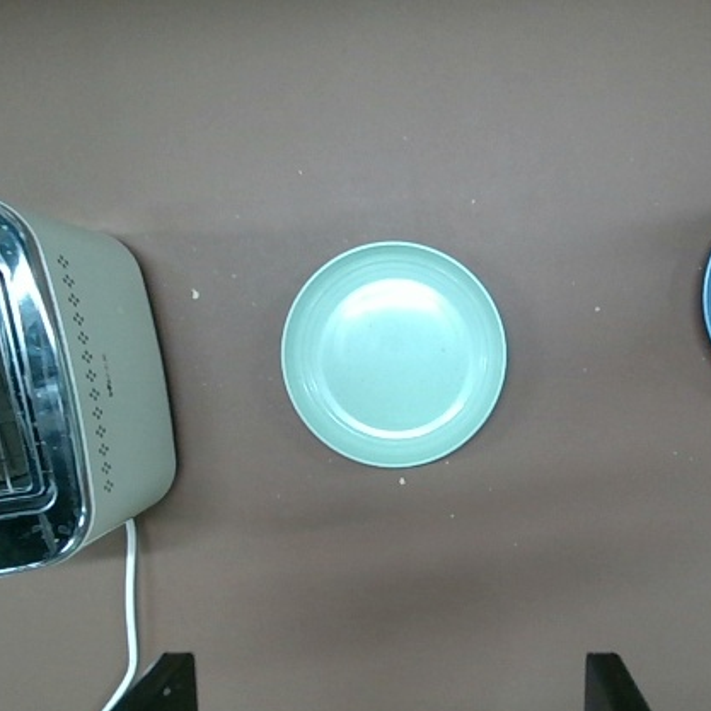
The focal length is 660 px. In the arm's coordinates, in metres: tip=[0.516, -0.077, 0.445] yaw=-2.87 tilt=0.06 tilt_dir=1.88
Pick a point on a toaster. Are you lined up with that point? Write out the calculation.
Toaster: at (26, 306)
Where the gripper would land: (422, 411)
Offset right in the picture ≈ -0.248 m
Offset up in the picture ≈ 0.099 m
Picture right, in the arm's axes = (cos(yaw), sin(yaw)) = (cos(-2.87), sin(-2.87)) = (-0.963, -0.268)
Picture up, in the arm's axes = (-sin(yaw), cos(yaw)) = (0.268, -0.963)
Move = offset right * picture right + offset up * picture up = -0.248 * (-0.963, -0.268) + 0.099 * (0.268, -0.963) = (0.265, -0.029) m
New position = tip + move = (0.516, -0.077) + (0.265, -0.029) = (0.781, -0.106) m
Length of the move = sqrt(0.265^2 + (-0.029)^2) = 0.267 m
Lined up (within 0.02 m)? 0.267 >= 0.02, so no
